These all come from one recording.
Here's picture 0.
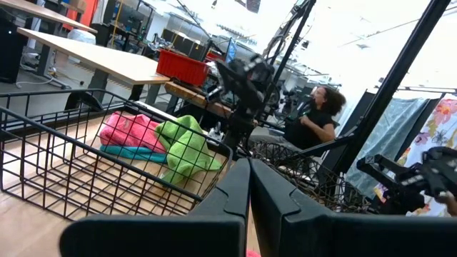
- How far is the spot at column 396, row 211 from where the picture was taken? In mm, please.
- The spot at column 396, row 211 sits about 753mm away.
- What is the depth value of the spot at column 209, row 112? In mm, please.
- Estimated at 1969mm.
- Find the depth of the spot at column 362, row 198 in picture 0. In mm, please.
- I'd say 571mm.
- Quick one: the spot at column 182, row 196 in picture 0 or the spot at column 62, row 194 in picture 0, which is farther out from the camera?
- The spot at column 182, row 196 in picture 0 is more distant.
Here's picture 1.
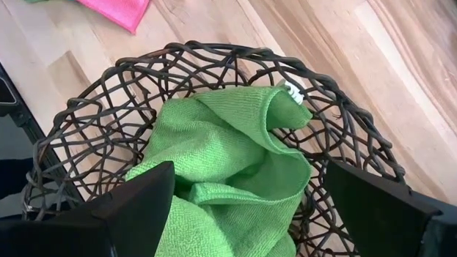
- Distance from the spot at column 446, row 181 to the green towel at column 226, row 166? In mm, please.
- Approximately 258mm.
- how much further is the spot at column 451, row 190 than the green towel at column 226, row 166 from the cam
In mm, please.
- My estimate is 62mm.
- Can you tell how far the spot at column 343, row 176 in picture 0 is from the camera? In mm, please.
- About 743mm.
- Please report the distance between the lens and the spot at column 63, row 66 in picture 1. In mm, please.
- About 317mm from the camera.
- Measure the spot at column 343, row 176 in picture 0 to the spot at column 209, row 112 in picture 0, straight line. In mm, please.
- It's about 1376mm.
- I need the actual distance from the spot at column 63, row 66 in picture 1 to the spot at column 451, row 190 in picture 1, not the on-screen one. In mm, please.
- roughly 497mm
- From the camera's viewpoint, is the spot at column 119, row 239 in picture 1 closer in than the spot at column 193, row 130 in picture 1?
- Yes.
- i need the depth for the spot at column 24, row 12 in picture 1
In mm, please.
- Looks like 324mm.
